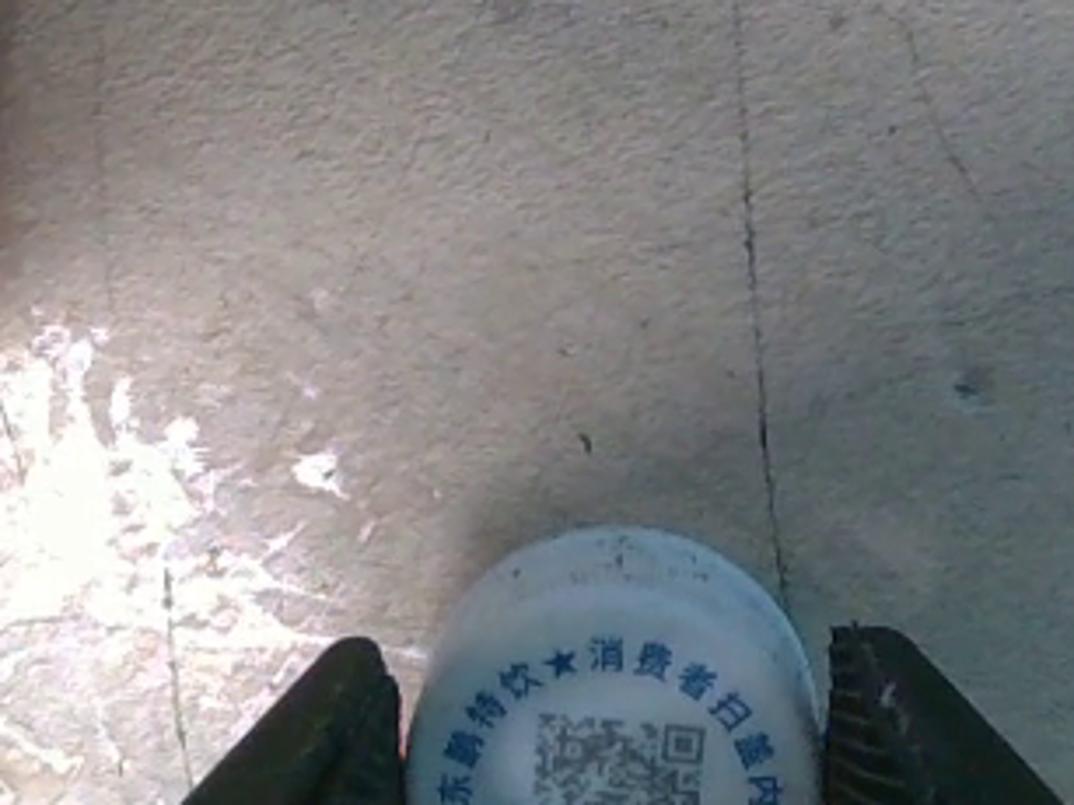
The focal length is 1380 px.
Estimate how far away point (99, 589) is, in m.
0.11
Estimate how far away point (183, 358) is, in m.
0.10
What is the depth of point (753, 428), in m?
0.10
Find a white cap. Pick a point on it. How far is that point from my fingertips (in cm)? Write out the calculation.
Where the fingertips would meet: pixel (616, 704), depth ≈ 9.6 cm
White cap: pixel (613, 736), depth ≈ 9.2 cm
Forward = object depth − fingertip depth = 9.2 − 9.6 = -0.4 cm
Right of the fingertips ≈ 0.0 cm
Down from the fingertips ≈ 0.1 cm
Distance = √(forward² + right² + down²) = √((-0.4)² + 0.0² + 0.1²) = 0.4 cm
